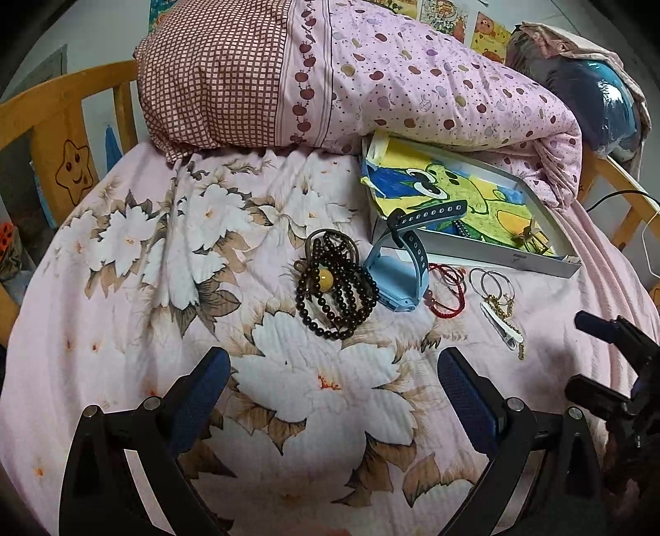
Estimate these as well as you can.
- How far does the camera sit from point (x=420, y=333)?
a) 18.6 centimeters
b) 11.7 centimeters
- a) 18.6 centimeters
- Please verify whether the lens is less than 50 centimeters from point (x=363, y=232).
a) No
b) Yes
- b) Yes
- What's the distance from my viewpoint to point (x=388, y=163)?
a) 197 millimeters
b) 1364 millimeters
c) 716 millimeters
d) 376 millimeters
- d) 376 millimeters
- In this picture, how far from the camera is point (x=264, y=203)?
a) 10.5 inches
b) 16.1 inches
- a) 10.5 inches
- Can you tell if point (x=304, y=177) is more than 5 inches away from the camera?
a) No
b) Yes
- b) Yes
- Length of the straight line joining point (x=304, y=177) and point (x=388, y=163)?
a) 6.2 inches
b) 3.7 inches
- a) 6.2 inches
